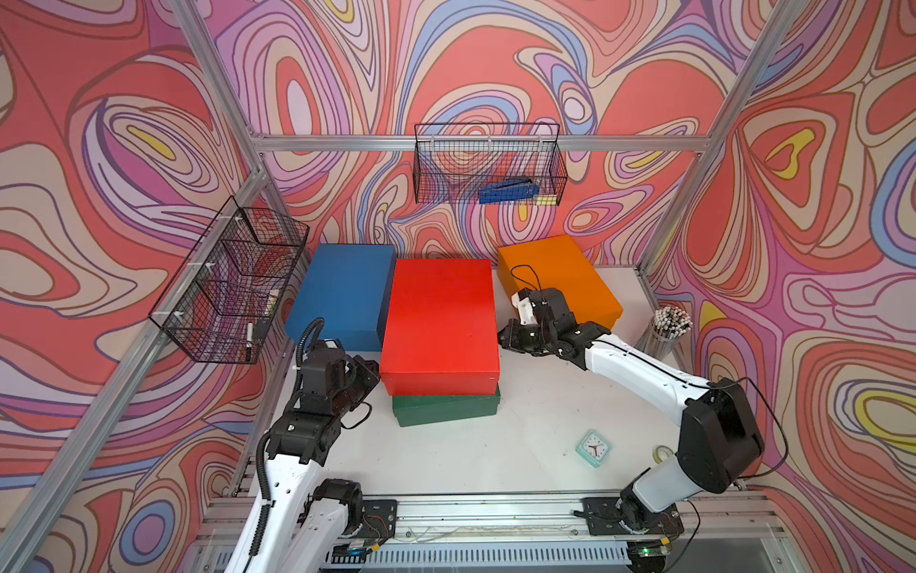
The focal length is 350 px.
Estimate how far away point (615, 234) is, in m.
1.18
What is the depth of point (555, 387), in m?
0.95
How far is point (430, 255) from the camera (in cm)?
123.2
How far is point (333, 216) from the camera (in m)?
1.11
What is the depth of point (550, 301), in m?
0.66
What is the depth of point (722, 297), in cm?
89.2
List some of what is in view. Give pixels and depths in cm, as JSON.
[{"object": "metal cup of pencils", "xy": [669, 323], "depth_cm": 85.5}, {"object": "yellow item in back basket", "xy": [541, 199], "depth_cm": 85.6}, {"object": "aluminium horizontal back bar", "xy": [682, 144], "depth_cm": 91.7}, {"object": "small teal alarm clock", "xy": [591, 447], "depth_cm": 82.5}, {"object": "blue stapler in basket", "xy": [525, 187], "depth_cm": 87.2}]
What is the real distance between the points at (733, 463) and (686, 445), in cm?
5.3
